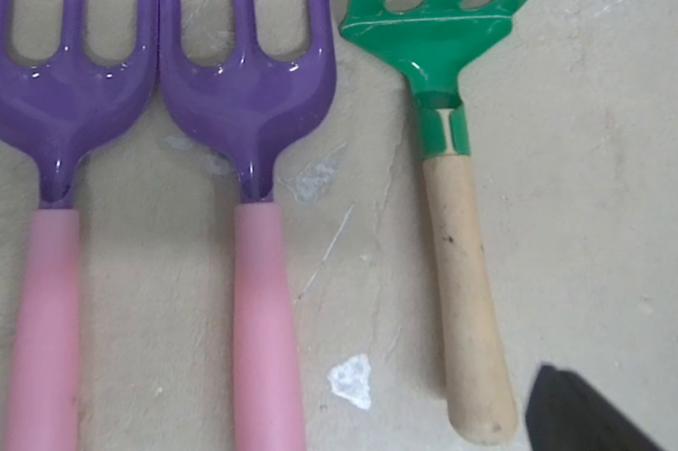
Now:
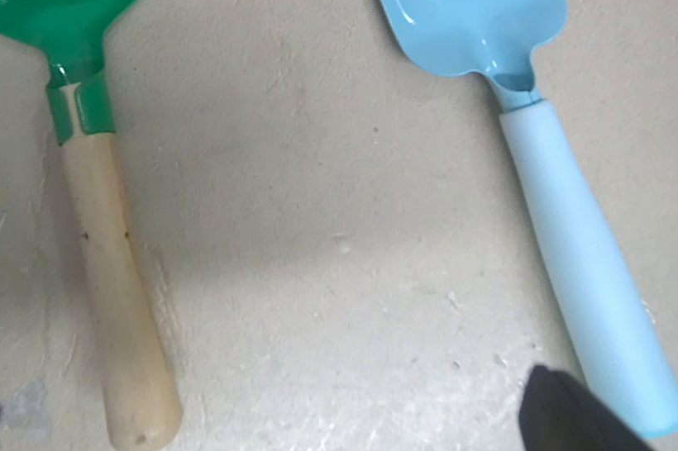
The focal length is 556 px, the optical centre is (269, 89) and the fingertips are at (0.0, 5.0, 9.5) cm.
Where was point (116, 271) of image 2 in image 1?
[476, 276]
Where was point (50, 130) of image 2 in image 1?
[402, 142]
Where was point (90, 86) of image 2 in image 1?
[457, 114]
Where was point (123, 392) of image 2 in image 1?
[480, 384]
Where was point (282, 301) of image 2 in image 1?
[586, 343]
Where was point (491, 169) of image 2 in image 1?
out of view
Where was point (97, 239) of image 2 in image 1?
[461, 244]
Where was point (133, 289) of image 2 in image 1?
[486, 296]
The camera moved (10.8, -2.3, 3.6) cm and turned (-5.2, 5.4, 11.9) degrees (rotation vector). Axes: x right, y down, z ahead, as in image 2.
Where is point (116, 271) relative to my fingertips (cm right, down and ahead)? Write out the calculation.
Same point in image 1: (476, 276)
Lens distortion: small
With the camera's turn undone = (476, 276) rotated by (5.2, -5.4, -11.9) degrees = (442, 178)
Shift in x = 442 - 116 = 326 px
Pixels from centre = 442 - 269 = 173 px
Depth = (focal length · move right - pixels from centre · move ahead) / shift = (556 · 10.8 - 173 · 3.6) / 326 = (6004.8 - 622.8) / 326 = 5382 / 326 = 16.5 cm
Right of the camera ≈ -4.5 cm
Down from the camera ≈ 5.1 cm
From the fingertips = (right, down, depth) - fingertips = (-4.5, 5.1, 16.5) - (0.0, 5.0, 9.5) = (-4.5, 0.1, 7.0) cm
Is that point where the fingertips would close? no
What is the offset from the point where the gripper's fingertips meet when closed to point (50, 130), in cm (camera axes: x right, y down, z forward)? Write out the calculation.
Same point in image 1: (402, 142)
Lens distortion: small
With the camera's turn undone = (402, 142) rotated by (5.2, -5.4, -11.9) degrees = (350, 69)
Shift in x = 350 - 50 = 300 px
Pixels from centre = 350 - 269 = 81 px
Depth = (focal length · move right - pixels from centre · move ahead) / shift = (556 · 10.8 - 81 · 3.6) / 300 = (6004.8 - 291.6) / 300 = 5713.2 / 300 = 19.0 cm
Right of the camera = (x - centre x) · depth / focal length = (50 - 269) · 19.0 / 556 = -7.5 cm
Down from the camera = (y - centre y) · depth / focal length = (130 - 89) · 19.0 / 556 = 1.4 cm
From the fingertips = (right, down, depth) - fingertips = (-7.5, 1.4, 19.0) - (0.0, 5.0, 9.5) = (-7.5, -3.6, 9.5) cm
Is that point where the fingertips would close? no
